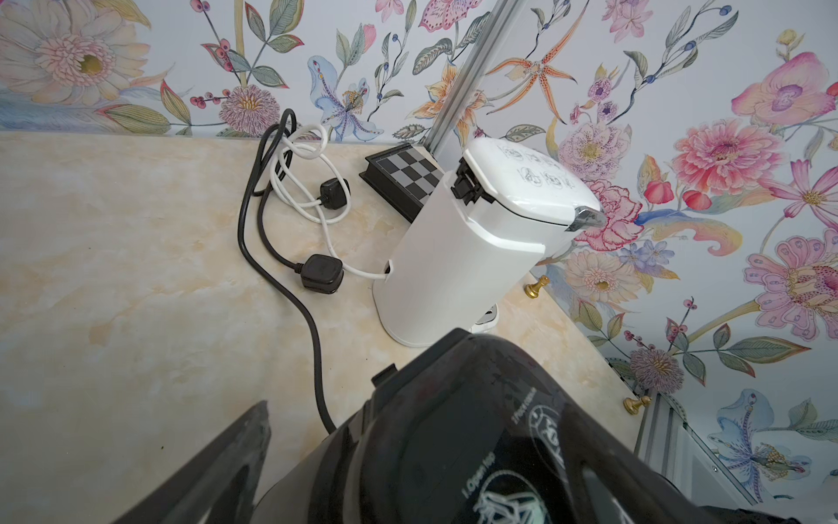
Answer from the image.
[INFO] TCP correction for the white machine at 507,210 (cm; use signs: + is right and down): 8, -1
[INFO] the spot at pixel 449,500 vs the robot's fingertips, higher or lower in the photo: lower
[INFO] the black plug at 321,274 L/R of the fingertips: left
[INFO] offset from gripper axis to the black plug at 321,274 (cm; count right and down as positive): -11, 8
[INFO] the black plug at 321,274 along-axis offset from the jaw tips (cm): 23
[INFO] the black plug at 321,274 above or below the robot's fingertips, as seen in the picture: above
